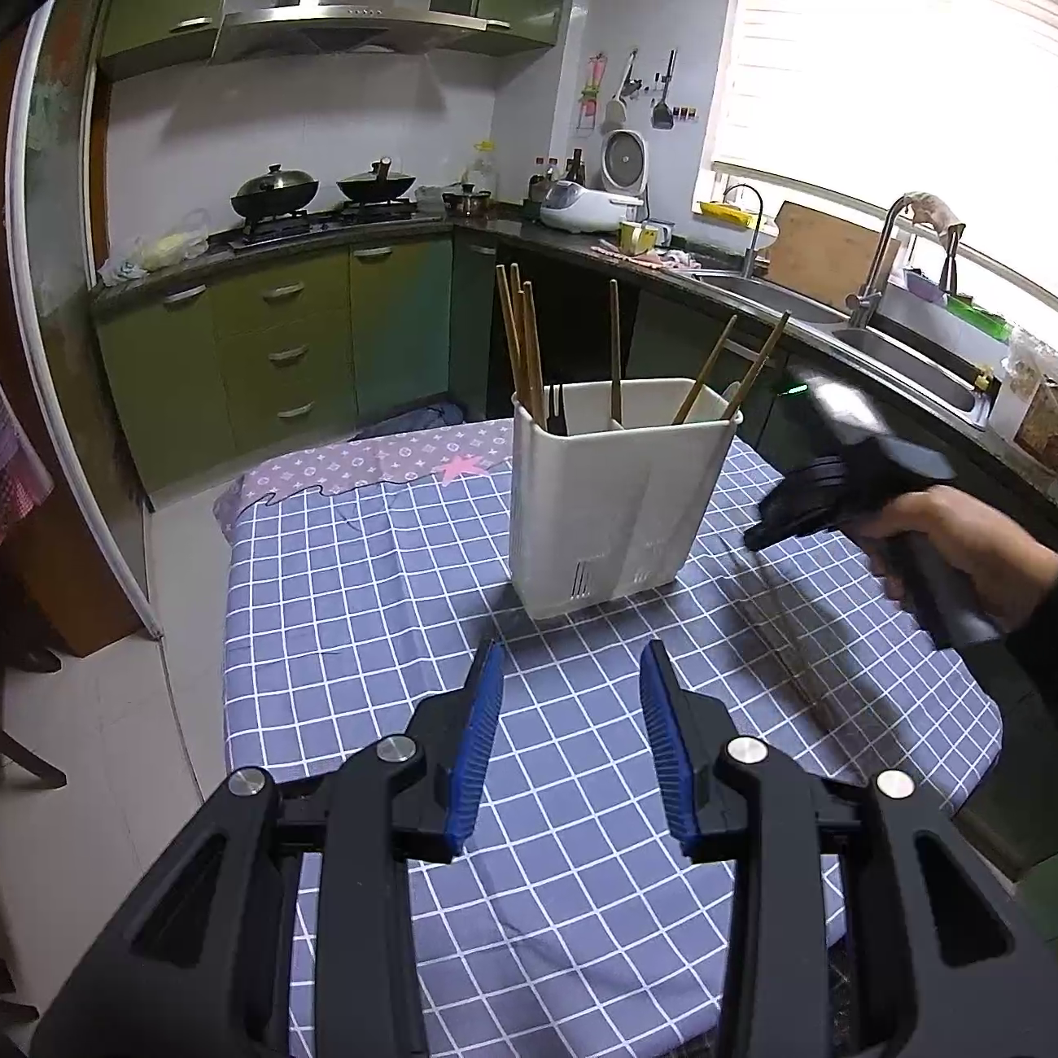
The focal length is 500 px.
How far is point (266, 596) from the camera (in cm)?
34.6
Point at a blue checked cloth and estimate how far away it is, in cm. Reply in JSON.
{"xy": [571, 934], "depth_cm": 20.3}
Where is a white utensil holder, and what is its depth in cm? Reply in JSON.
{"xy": [607, 504], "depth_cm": 31.0}
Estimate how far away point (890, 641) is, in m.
0.390
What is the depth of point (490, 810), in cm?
25.7
